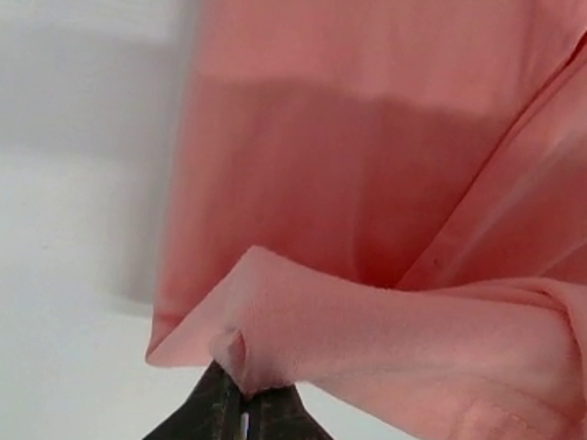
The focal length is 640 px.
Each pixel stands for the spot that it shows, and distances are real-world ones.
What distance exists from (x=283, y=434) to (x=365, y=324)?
50 mm

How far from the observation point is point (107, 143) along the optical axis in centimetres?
20.3

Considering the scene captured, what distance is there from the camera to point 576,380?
6.44 inches

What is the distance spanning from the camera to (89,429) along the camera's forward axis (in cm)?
32.1

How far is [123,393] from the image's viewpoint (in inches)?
11.86

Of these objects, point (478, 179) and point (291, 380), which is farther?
point (478, 179)

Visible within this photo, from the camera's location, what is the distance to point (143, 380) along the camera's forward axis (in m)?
0.297

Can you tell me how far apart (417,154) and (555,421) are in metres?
0.096

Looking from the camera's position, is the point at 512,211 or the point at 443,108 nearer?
the point at 443,108

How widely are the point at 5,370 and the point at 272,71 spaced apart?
0.607ft

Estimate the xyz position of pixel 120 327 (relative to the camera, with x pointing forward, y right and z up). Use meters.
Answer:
(0.267, -0.074, -0.046)

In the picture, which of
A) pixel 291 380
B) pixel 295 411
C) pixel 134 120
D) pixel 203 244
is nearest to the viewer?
pixel 295 411

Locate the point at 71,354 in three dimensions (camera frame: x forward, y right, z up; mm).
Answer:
(274, -98, -59)

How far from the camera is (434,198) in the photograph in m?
0.235

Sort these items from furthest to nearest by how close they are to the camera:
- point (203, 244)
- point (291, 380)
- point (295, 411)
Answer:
point (203, 244) > point (291, 380) > point (295, 411)

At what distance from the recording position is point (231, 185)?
214 millimetres

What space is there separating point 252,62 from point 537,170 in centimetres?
10.8

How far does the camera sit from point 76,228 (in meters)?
0.225

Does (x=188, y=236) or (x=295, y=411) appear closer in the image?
(x=295, y=411)

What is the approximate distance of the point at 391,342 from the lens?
0.453 ft

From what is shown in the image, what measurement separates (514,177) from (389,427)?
0.656 ft

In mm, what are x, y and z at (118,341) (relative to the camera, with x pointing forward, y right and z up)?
(273, -76, -53)

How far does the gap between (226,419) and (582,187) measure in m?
0.192
